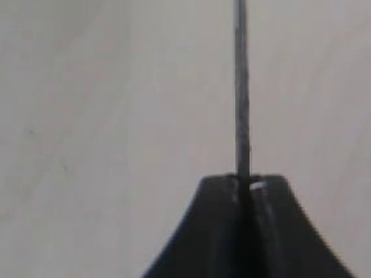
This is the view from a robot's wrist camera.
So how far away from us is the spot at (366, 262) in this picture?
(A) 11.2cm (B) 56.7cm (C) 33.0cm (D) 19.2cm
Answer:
D
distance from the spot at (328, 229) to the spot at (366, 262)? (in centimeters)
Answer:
1.4cm.
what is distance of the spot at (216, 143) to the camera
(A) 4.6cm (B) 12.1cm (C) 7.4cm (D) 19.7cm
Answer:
D
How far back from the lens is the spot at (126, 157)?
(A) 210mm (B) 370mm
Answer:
A
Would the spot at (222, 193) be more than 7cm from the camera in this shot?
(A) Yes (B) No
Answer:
A
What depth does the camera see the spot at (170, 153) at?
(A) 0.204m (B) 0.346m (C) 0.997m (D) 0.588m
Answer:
A
